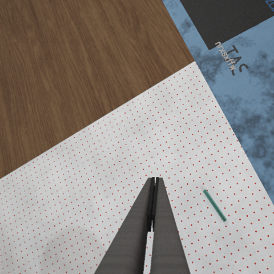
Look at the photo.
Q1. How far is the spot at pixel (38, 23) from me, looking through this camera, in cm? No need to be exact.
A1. about 148 cm

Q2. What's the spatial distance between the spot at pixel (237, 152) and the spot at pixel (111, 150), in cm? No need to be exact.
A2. about 16 cm

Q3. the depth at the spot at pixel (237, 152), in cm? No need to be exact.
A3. about 23 cm

